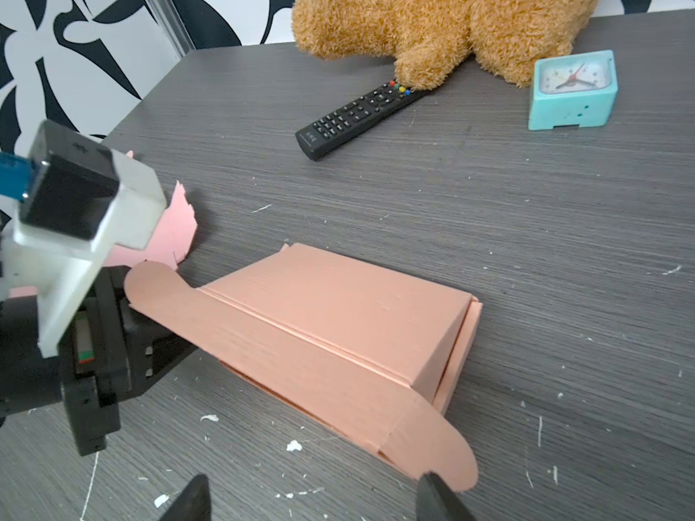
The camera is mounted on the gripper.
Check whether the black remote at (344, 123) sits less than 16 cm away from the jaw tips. Nope
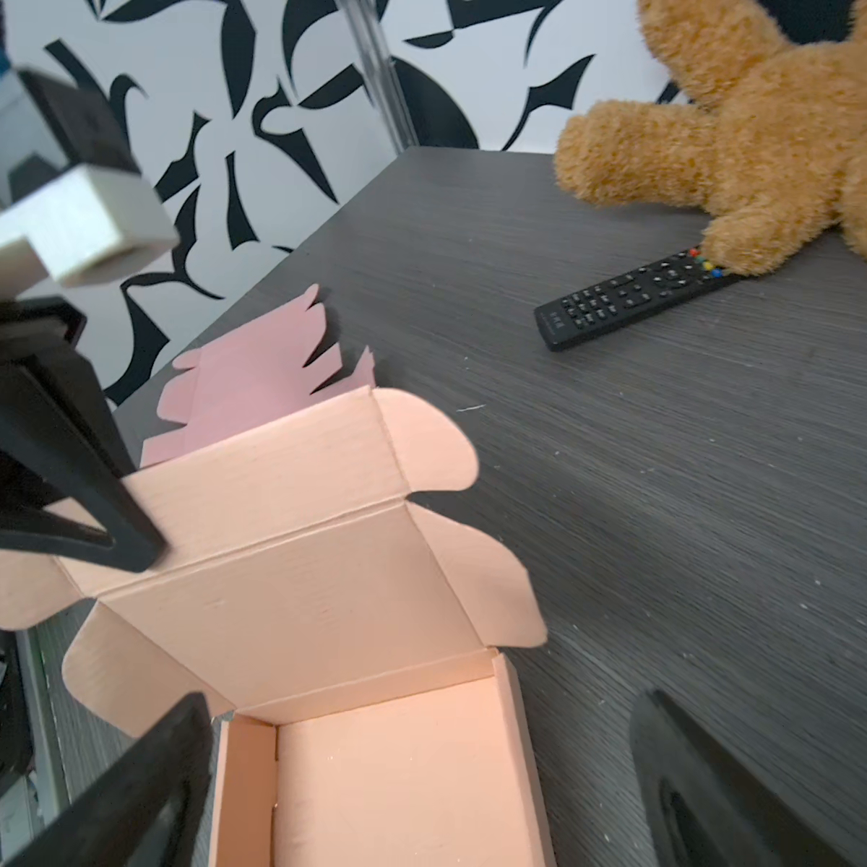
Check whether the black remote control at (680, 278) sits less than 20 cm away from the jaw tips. Nope
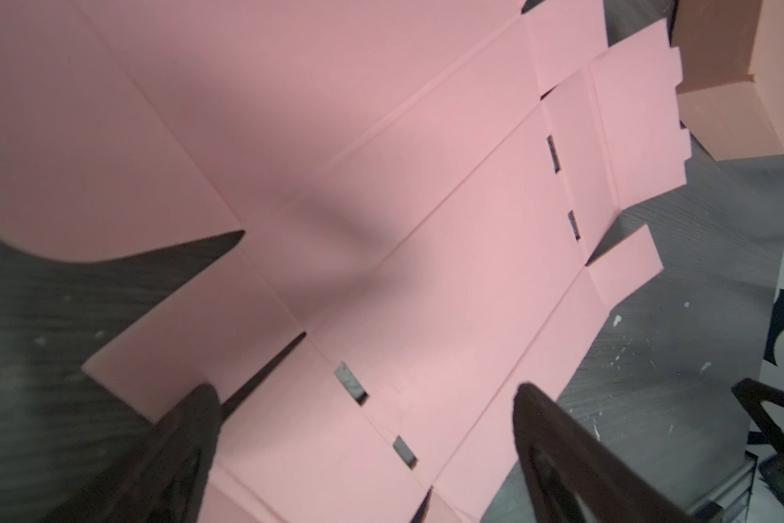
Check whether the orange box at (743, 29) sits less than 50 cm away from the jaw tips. Yep
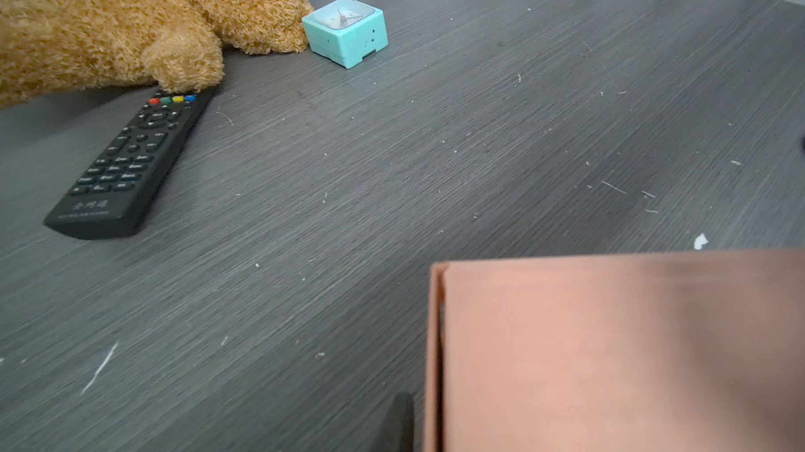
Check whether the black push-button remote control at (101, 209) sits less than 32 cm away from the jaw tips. Yep
